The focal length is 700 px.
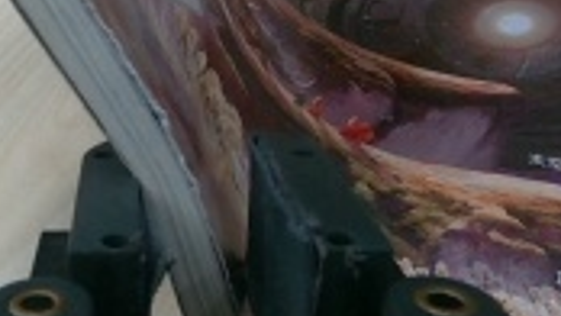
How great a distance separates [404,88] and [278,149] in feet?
0.355

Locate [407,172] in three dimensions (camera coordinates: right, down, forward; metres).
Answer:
(0.030, 0.003, 0.182)

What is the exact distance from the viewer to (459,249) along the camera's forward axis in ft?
0.548

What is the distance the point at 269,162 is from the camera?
95mm

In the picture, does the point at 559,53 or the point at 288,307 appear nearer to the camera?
the point at 288,307

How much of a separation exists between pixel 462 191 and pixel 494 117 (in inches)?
1.01

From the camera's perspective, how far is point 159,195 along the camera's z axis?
8.5cm

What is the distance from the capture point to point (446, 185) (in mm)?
179

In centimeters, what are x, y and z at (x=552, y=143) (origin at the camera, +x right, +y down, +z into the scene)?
(6.4, -0.4, 18.4)

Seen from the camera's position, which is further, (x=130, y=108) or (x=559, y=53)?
(x=559, y=53)

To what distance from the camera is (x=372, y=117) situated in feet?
0.637

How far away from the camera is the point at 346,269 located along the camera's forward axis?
0.245ft

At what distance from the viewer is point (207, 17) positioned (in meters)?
0.138

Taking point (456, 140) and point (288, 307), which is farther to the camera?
point (456, 140)

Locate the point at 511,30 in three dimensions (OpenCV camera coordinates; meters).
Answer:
(0.063, -0.036, 0.211)

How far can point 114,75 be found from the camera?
0.080m

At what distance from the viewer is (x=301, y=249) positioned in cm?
7.8

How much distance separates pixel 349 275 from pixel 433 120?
123 mm

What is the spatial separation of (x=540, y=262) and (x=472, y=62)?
0.066 m

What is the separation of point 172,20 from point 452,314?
61mm

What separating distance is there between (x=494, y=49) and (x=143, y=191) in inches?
5.78
